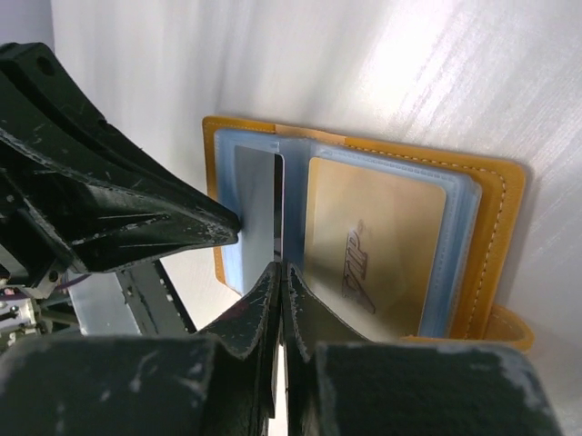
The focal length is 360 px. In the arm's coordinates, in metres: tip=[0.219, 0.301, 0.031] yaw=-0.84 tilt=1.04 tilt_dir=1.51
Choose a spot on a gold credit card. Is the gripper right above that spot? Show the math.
Gold credit card: pixel (373, 222)
Spot straight below the gripper: (313, 260)
Gap right in the picture: about 0.040 m
Gap up in the picture: about 0.026 m
Picture right, in the arm's axes = (cos(yaw), sin(yaw)) = (cos(-0.84), sin(-0.84)) = (0.667, -0.745)
Picture up, in the arm's axes = (-sin(yaw), cos(yaw)) = (0.745, 0.667)
Move = gap right * picture right + gap up * picture up = 0.040 * (0.667, -0.745) + 0.026 * (0.745, 0.667) = (0.046, -0.012) m
Target = tip + move = (0.219, 0.301) + (0.046, -0.012) = (0.265, 0.289) m
Distance to move = sqrt(0.046^2 + (-0.012)^2) = 0.048 m
Lined up (within 0.02 m)? 0.048 >= 0.02, so no
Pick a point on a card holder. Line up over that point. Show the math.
Card holder: pixel (477, 320)
Spot straight below the gripper: (313, 260)
Gap right in the picture: about 0.073 m
Gap up in the picture: about 0.002 m
Picture right, in the arm's axes = (cos(yaw), sin(yaw)) = (cos(-0.84), sin(-0.84)) = (0.667, -0.745)
Picture up, in the arm's axes = (-sin(yaw), cos(yaw)) = (0.745, 0.667)
Move = gap right * picture right + gap up * picture up = 0.073 * (0.667, -0.745) + 0.002 * (0.745, 0.667) = (0.050, -0.053) m
Target = tip + move = (0.219, 0.301) + (0.050, -0.053) = (0.269, 0.248) m
Distance to move = sqrt(0.050^2 + (-0.053)^2) = 0.073 m
Lined up to begin with (within 0.02 m)? 0.073 >= 0.02, so no
